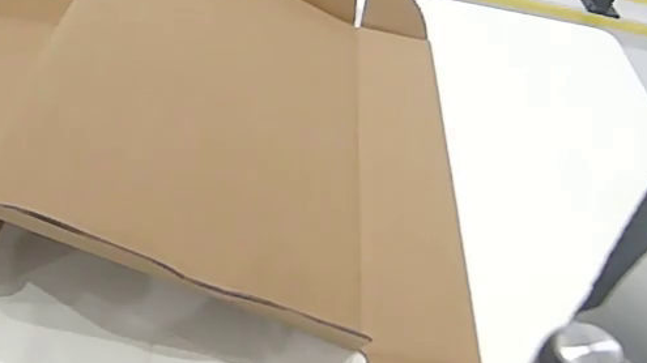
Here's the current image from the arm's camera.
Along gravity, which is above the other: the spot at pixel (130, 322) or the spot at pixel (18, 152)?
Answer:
spot at pixel (18, 152)
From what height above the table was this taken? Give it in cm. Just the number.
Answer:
28.2
